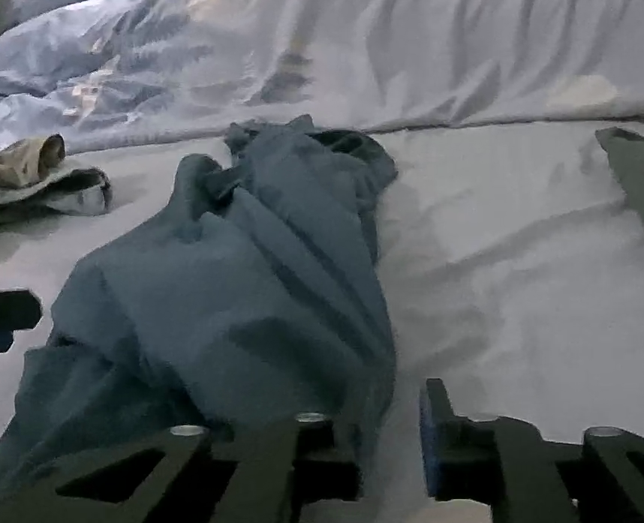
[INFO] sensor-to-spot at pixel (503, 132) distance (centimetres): 64.1
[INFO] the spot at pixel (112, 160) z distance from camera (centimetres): 68.0
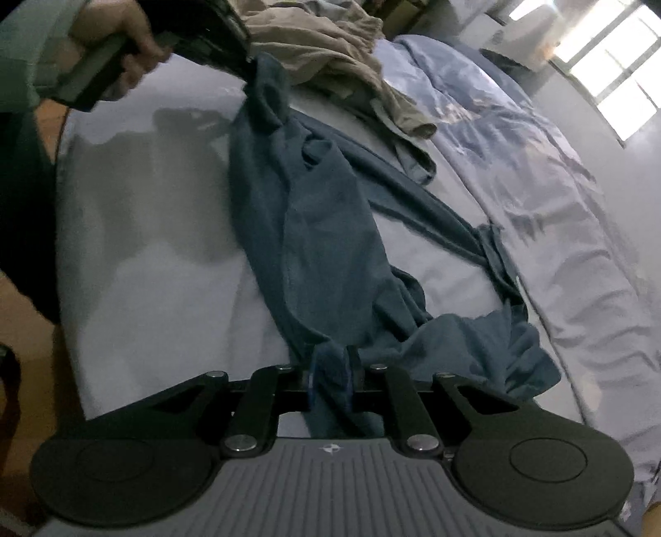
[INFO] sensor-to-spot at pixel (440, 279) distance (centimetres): 36.3
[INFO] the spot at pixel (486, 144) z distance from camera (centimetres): 71.1
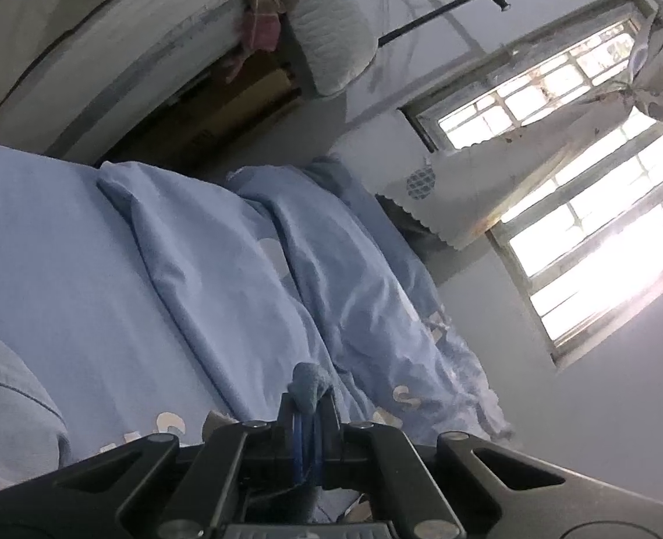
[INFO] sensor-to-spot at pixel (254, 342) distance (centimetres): 57.1
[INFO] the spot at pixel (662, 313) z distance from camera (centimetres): 113.2
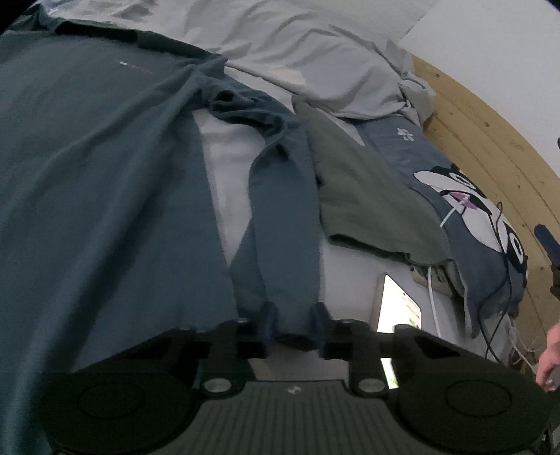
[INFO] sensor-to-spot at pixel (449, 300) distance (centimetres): 37.0
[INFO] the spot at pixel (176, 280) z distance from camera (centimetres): 13.9
